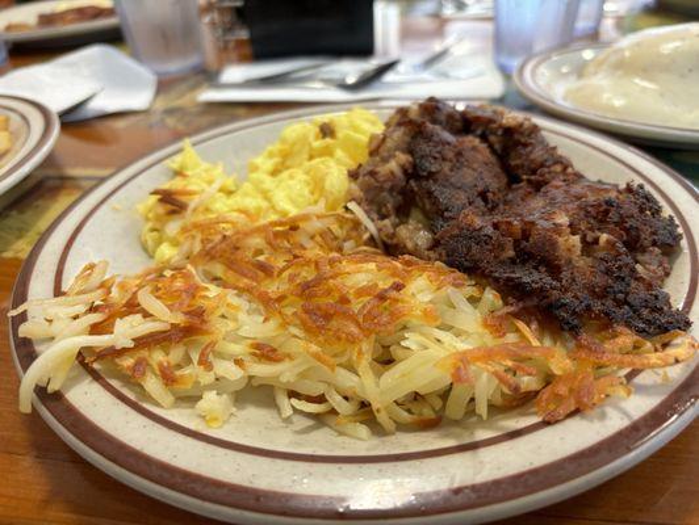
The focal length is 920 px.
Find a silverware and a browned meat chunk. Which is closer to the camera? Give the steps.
Silverware: pixel (317, 83), depth ~ 55.5 cm
Browned meat chunk: pixel (519, 215), depth ~ 32.3 cm
Depths: 32.3 < 55.5
Closer: browned meat chunk
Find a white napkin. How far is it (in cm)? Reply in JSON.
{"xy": [396, 84], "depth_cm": 54.8}
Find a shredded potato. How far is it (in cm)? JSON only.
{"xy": [314, 309], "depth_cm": 29.9}
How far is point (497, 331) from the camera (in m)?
0.294
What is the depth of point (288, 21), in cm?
61.0
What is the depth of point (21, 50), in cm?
69.9
